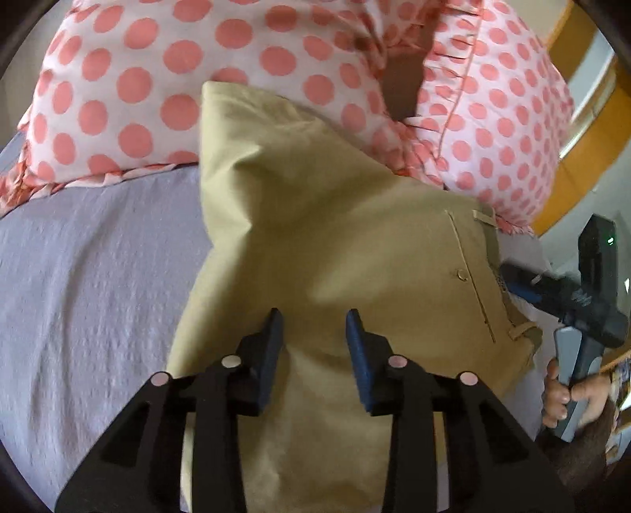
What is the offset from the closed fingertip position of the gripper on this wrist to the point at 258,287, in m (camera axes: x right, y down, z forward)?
(-0.026, -0.021, -0.020)

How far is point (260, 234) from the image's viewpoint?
10.5cm

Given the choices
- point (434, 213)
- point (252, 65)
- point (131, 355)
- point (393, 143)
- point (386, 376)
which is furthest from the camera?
point (393, 143)

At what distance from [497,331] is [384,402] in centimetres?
17.5

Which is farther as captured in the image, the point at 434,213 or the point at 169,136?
the point at 434,213

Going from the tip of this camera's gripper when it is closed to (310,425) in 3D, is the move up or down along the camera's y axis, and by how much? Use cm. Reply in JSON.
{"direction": "down", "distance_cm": 4.4}

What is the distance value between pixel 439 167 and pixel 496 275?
0.16 metres

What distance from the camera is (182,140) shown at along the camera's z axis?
14.3cm

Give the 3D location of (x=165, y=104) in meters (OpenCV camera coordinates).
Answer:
(-0.105, -0.107, 0.120)

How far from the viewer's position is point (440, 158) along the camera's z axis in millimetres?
276

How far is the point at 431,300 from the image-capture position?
155mm

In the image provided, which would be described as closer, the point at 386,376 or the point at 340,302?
the point at 386,376

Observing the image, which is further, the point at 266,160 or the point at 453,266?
the point at 453,266

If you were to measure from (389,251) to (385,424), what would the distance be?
0.353 feet

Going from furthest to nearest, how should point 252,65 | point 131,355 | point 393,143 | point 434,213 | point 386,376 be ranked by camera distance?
point 393,143
point 434,213
point 252,65
point 131,355
point 386,376

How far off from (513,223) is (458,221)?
26.6 centimetres

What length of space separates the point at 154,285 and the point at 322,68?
0.20 metres

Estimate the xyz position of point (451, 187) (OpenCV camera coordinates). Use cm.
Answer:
(18.3, -9.5, 27.8)

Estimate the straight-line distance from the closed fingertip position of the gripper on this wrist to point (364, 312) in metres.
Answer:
0.03

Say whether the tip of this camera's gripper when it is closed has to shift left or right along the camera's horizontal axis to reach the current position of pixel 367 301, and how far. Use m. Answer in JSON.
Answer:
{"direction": "right", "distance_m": 0.031}

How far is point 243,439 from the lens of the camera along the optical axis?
0.08 m

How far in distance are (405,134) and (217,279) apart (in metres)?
0.30

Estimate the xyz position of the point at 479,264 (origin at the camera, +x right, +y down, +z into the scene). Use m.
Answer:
(0.165, 0.007, 0.204)

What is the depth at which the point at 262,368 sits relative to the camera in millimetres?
74

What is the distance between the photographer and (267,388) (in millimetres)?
73

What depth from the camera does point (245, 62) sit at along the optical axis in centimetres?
12.8

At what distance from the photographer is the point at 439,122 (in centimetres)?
26.1
